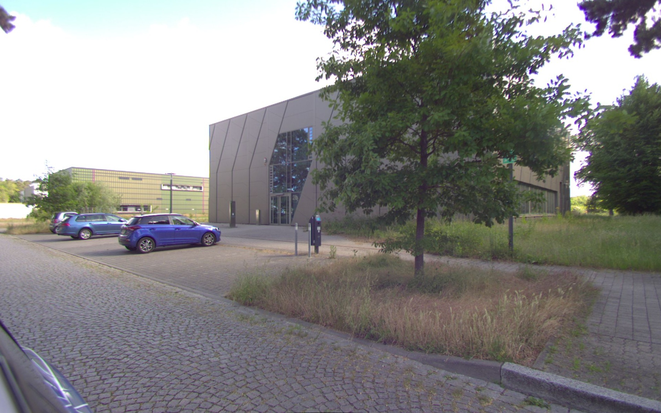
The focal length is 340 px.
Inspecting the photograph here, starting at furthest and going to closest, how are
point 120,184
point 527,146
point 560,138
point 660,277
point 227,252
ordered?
1. point 120,184
2. point 227,252
3. point 660,277
4. point 527,146
5. point 560,138

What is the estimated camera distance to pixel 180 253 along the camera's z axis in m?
13.3

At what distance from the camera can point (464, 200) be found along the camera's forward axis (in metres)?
5.97

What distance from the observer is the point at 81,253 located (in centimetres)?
1364

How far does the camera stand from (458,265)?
848 centimetres

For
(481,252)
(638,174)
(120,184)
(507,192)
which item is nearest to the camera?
(507,192)

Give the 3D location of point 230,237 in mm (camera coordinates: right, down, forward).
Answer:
(-5263, 1744, 18999)

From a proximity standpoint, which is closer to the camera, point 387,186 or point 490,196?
point 387,186

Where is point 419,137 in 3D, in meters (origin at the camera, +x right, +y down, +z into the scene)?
(2.22, -1.56, 8.08)

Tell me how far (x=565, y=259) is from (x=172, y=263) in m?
11.3

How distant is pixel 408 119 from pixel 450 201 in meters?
1.74

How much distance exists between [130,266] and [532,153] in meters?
10.6

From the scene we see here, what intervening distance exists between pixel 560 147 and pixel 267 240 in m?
14.0

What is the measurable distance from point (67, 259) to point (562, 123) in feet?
46.8

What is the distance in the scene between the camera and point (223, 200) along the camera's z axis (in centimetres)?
3320

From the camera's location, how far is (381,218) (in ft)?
20.2

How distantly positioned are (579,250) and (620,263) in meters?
0.98

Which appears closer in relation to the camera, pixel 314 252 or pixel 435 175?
pixel 435 175

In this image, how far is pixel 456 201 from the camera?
6175mm

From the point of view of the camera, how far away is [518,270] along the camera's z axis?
793 cm

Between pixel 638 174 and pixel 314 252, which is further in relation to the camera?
pixel 638 174

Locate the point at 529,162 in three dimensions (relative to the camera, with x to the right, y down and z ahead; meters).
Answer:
(3.18, -0.65, 5.35)

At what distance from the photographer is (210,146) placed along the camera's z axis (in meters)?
35.1
